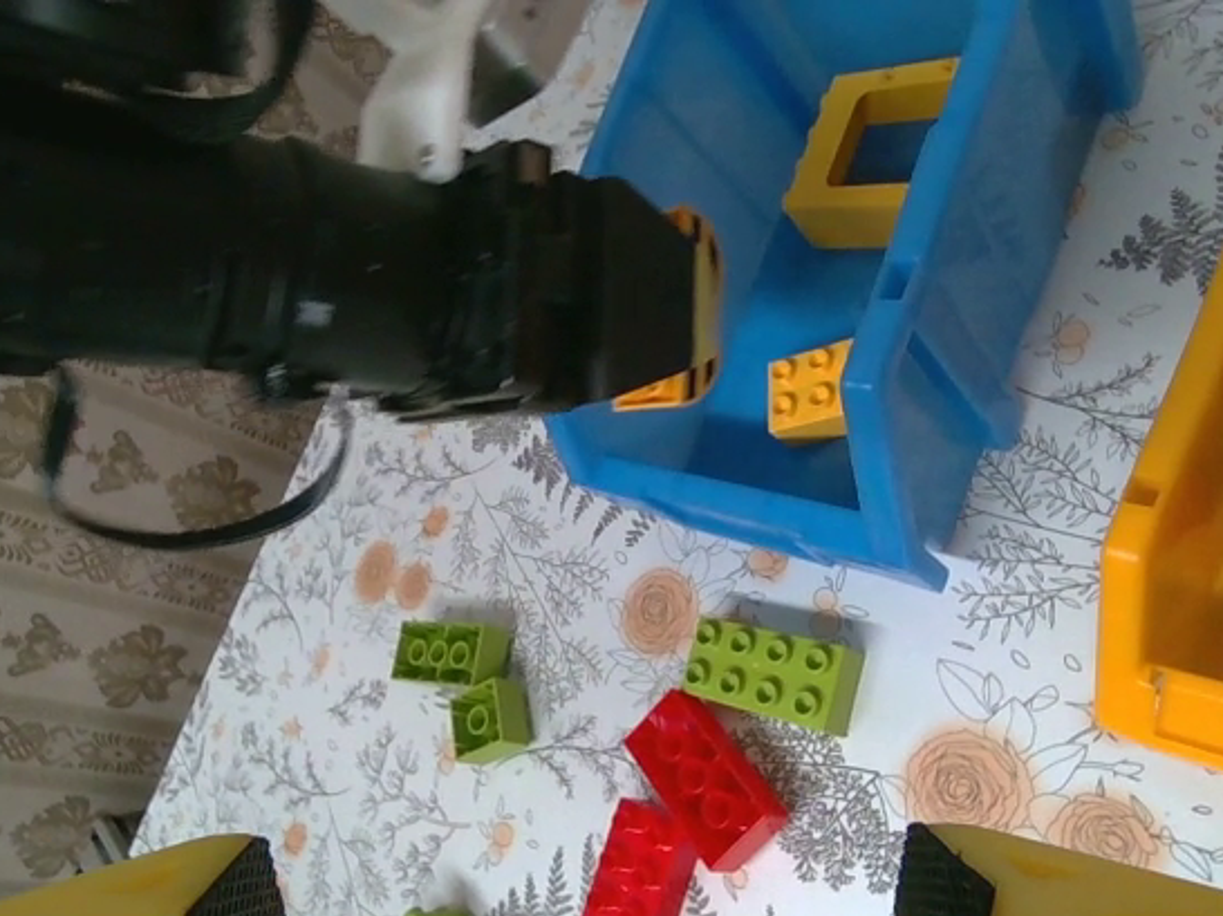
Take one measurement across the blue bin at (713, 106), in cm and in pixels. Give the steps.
Physical span ≈ 17.2 cm
Edges: (590, 149), (1032, 307)
Span in the image = √((1032 − 590)² + (307 − 149)²) = 469 px
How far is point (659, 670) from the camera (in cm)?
38.2
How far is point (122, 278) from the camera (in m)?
0.17
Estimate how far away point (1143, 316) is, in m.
0.30
